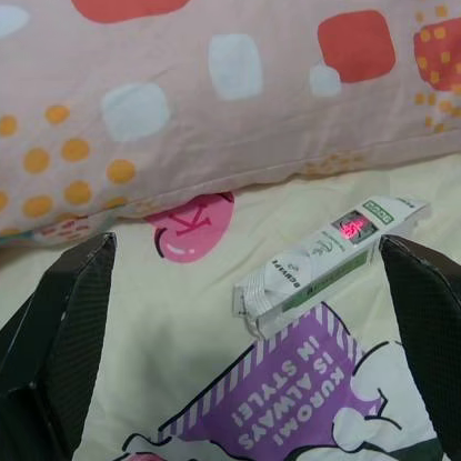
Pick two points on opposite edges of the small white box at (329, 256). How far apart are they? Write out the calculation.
Real size: about 3.7 cm
Edges: (312, 233), (344, 276)
Size in pixels = sqrt((344 - 312)^2 + (276 - 233)^2) = 54 px
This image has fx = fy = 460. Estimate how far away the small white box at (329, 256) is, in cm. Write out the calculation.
Distance from the camera = focal length * real size / size in pixels = 460 * 3.7 / 54 = 31.5 cm
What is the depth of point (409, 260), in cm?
10.0
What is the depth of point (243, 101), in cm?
29.6
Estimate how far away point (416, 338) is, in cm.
9.6
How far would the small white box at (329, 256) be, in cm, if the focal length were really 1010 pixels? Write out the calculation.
Distance from the camera = focal length * real size / size in pixels = 1010 * 3.7 / 54 = 69.2 cm
